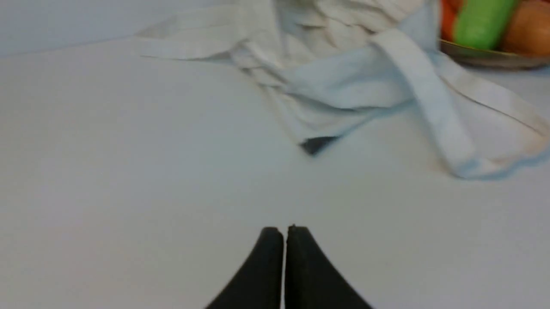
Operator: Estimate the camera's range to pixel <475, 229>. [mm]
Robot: Looks like 308 millimeters.
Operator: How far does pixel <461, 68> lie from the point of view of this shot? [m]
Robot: 0.425 meters from the camera.
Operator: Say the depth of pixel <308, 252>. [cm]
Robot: About 9.7 centimeters from the camera.
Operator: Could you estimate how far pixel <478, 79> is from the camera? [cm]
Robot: It's about 41.0 centimeters away.
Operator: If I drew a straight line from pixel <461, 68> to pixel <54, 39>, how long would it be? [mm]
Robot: Estimated: 491 millimeters.
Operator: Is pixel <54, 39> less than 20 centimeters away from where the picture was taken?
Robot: no
